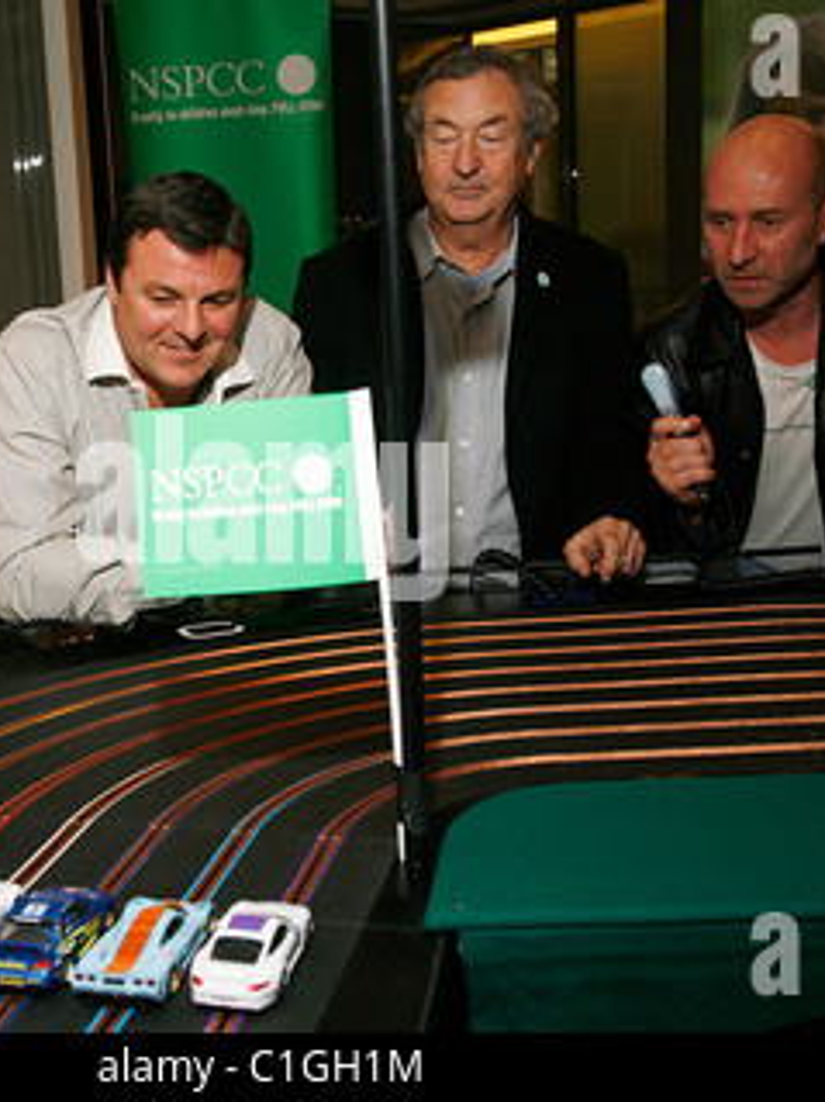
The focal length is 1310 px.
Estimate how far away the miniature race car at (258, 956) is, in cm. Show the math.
Endpoints: (192, 957), (302, 957)
Real span ≈ 7.3 cm
Apparent span = 302 - 192 = 110 px
Depth = focal length · real span / apparent span = 1310 · 7.3 / 110 = 86.9 cm
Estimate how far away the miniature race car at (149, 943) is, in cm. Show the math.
Endpoints: (71, 989), (212, 905)
Real span ≈ 10.9 cm
Apparent span = √((212 - 71)² + (989 - 905)²) = 164 px
Depth = focal length · real span / apparent span = 1310 · 10.9 / 164 = 87.1 cm
